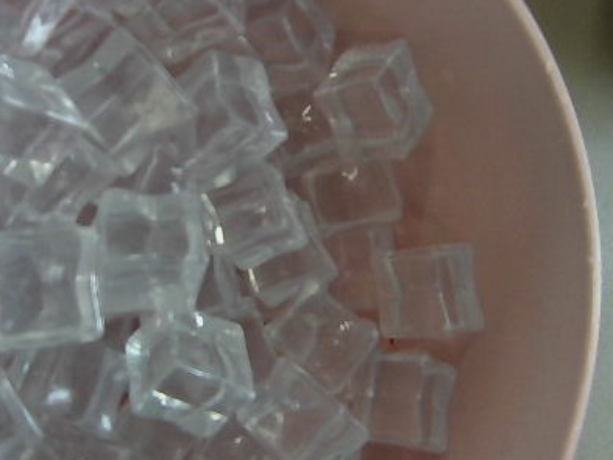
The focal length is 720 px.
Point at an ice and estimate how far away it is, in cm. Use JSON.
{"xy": [187, 357], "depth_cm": 17.0}
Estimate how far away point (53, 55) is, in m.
0.17
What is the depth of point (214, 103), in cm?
17.8
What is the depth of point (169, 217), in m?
0.17
